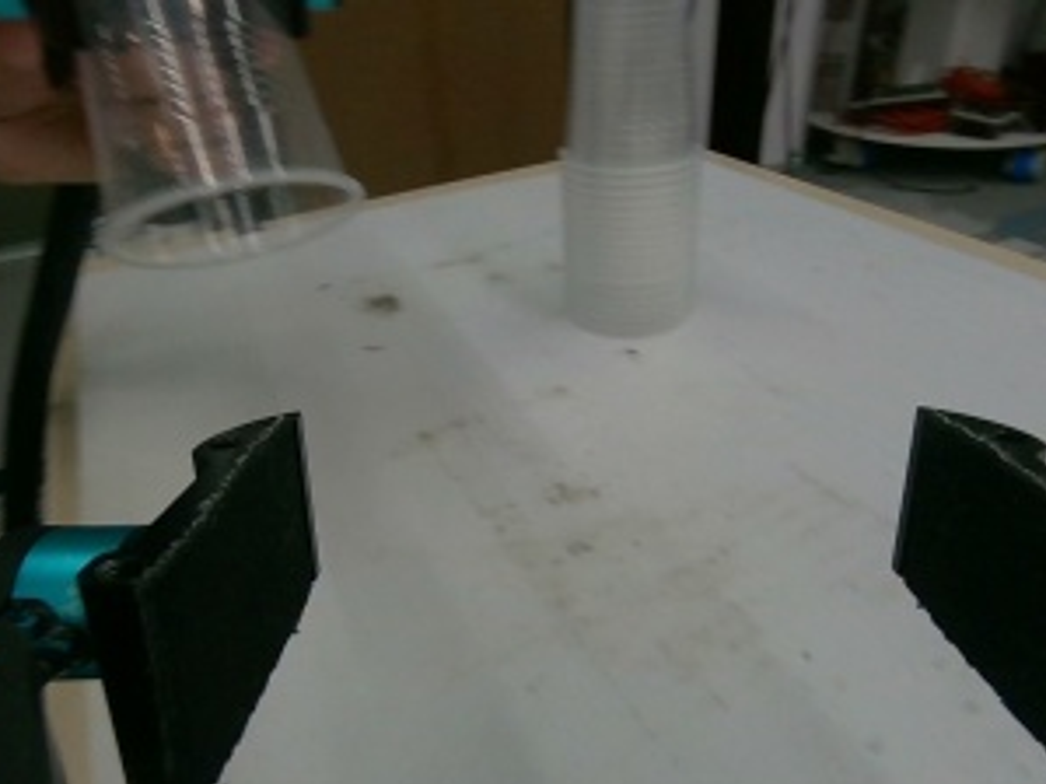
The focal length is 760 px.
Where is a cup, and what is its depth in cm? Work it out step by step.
Pixel: (194, 183)
Edge pixels: (94, 138), (319, 112)
Span in pixels = sqrt((319 - 94)**2 + (138 - 112)**2) = 226 px
True span ~ 5.6 cm
Distance from the camera = focal length * true span / span in pixels = 760 * 5.6 / 226 = 18.8 cm
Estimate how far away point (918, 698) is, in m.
0.216
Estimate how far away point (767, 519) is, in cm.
28.1
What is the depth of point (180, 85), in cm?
18.3
